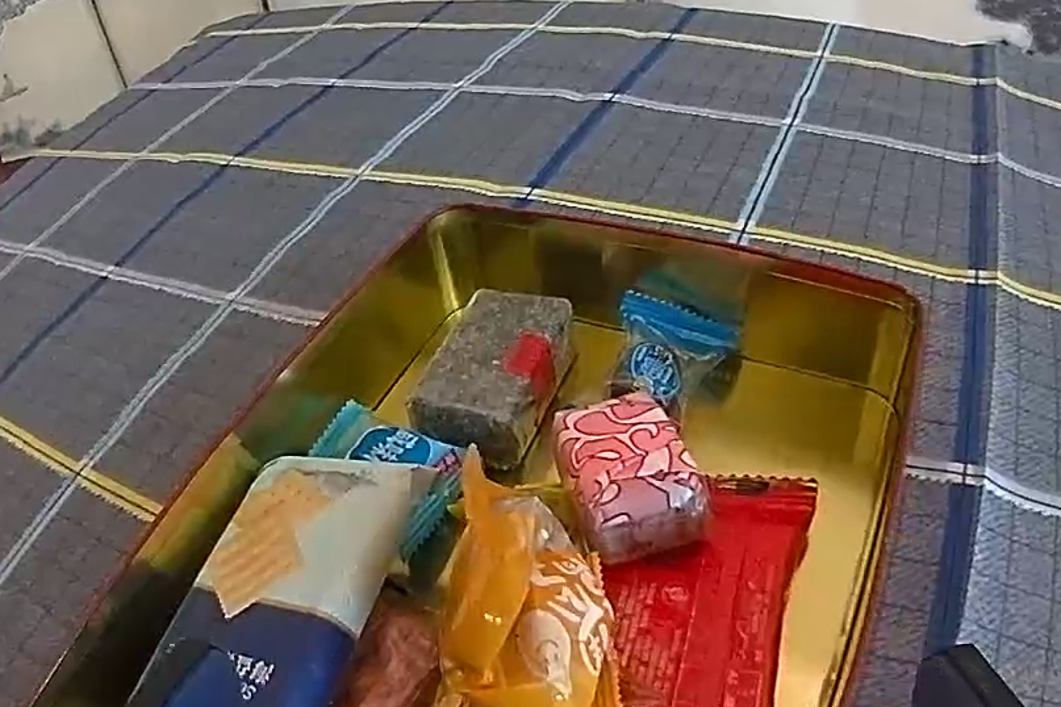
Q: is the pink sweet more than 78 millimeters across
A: No.
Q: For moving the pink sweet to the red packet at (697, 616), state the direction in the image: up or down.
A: Down.
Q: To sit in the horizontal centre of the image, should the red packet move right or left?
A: Left.
